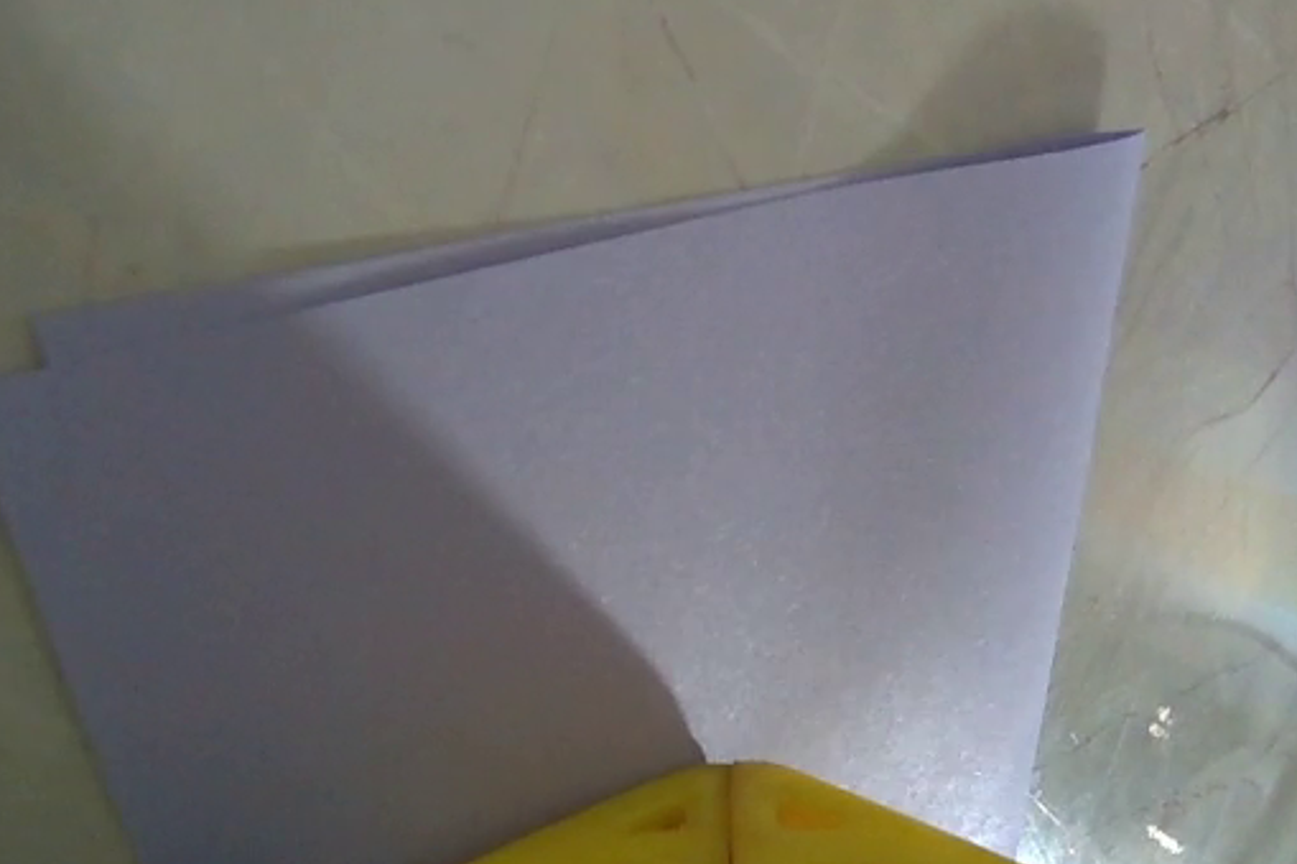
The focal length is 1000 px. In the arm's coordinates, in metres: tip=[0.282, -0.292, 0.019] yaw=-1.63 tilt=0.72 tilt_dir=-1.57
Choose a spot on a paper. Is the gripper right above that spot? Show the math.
Paper: pixel (431, 564)
Going straight down, the gripper lands at: (715, 810)
Error right in the picture ~ -0.024 m
Error up in the picture ~ 0.038 m
Picture right, in the arm's axes = (cos(yaw), sin(yaw)) = (cos(-1.63), sin(-1.63)) = (-0.059, -0.998)
Picture up, in the arm's axes = (-sin(yaw), cos(yaw)) = (0.998, -0.059)
Move = error right * picture right + error up * picture up = -0.024 * (-0.059, -0.998) + 0.038 * (0.998, -0.059) = (0.039, 0.022) m
New position = tip + move = (0.282, -0.292) + (0.039, 0.022) = (0.321, -0.270) m
Distance to move = sqrt(0.039**2 + 0.022**2) = 0.045 m
Lined up (within 0.02 m)? 0.045 >= 0.02, so no
